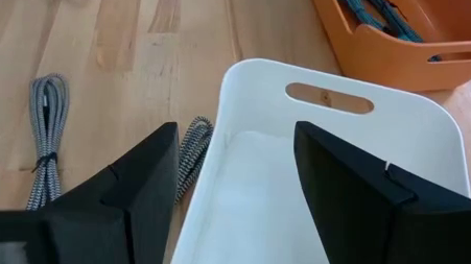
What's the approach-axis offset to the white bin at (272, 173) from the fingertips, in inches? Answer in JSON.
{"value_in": 4.6}
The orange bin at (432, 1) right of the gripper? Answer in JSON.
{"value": true}
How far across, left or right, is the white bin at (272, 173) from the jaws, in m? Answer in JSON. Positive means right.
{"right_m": 0.033}
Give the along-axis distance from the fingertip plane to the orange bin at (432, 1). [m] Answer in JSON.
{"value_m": 0.270}
